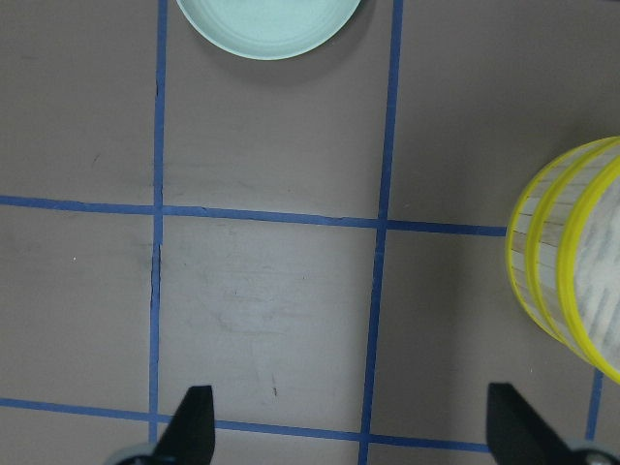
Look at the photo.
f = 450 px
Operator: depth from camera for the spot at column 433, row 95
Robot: Around 456 mm
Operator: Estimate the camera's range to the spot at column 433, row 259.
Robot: Around 474 mm
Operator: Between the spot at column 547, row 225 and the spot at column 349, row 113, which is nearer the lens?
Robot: The spot at column 547, row 225
